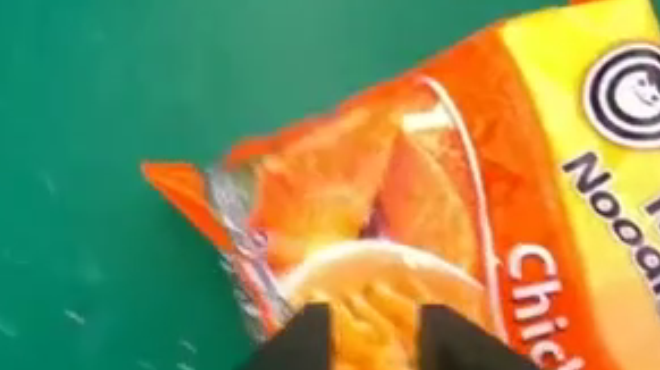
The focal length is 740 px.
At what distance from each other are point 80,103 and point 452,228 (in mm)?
91

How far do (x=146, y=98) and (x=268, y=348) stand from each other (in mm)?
101

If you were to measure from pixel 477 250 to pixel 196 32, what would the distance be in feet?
0.281

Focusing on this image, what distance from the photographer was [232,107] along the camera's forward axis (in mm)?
175

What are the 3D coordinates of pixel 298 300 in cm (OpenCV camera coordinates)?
(-0.6, 2.2, 13.8)

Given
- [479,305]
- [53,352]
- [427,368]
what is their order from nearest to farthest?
[427,368] < [479,305] < [53,352]

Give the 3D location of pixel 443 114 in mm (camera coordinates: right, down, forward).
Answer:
(23, -14, 152)

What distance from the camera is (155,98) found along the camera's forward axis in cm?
17.3

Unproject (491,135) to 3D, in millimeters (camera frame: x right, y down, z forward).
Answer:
(33, -10, 151)

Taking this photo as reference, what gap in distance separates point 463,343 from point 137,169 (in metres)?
0.103

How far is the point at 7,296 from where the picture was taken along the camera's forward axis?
16.1cm

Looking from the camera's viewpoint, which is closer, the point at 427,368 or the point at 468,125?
the point at 427,368

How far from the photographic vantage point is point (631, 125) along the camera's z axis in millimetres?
155

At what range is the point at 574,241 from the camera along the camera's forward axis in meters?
0.145

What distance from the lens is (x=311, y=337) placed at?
0.091 meters

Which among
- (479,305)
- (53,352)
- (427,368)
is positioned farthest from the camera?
(53,352)

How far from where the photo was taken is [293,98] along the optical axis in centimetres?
17.8

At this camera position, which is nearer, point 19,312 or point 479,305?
point 479,305

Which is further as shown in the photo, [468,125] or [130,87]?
[130,87]

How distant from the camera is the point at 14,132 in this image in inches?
6.58

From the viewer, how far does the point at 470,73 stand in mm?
159

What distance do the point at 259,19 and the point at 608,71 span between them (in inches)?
3.19

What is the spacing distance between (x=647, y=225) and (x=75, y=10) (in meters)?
0.136
